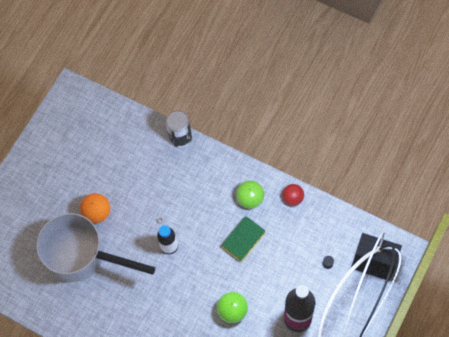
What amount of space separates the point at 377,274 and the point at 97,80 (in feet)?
5.088

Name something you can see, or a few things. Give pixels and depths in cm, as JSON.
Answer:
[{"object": "sponge", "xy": [243, 239], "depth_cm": 258.0}, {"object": "can", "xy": [179, 128], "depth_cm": 260.3}]

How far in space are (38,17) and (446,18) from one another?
63.26 inches

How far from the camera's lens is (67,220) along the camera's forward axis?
259.5 cm

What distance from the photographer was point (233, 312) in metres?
2.460

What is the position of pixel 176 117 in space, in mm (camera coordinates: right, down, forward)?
(-134, -142, 2615)

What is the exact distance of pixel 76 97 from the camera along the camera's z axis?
9.139ft

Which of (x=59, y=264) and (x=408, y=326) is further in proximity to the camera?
(x=408, y=326)

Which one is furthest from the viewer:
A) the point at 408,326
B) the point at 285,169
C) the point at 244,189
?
the point at 285,169

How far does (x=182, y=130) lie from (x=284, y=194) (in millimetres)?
333

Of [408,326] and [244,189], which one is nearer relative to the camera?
[244,189]

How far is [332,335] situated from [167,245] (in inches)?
19.78

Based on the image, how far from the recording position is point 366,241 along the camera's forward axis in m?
2.442

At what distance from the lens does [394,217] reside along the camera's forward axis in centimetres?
337.4

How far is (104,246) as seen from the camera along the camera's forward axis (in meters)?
2.614

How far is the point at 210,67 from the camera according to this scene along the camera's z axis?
142.66 inches

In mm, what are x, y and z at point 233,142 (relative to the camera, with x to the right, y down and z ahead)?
(33, -96, 3504)

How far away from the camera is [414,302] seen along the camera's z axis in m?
3.259
